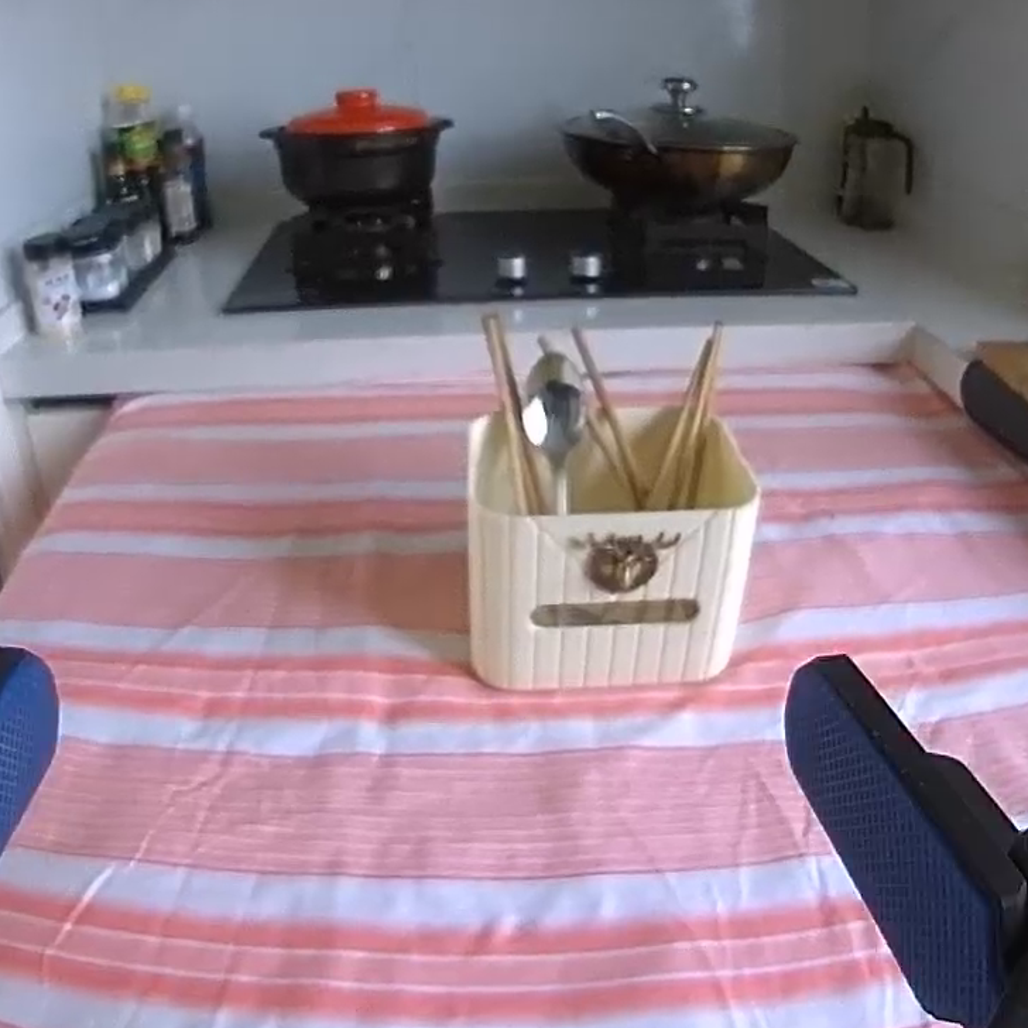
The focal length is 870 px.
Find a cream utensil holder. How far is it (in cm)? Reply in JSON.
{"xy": [600, 595], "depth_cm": 46.6}
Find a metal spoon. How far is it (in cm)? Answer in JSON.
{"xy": [552, 415], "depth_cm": 54.2}
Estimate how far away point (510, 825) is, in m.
0.410
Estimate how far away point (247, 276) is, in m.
1.081
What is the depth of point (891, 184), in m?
1.221
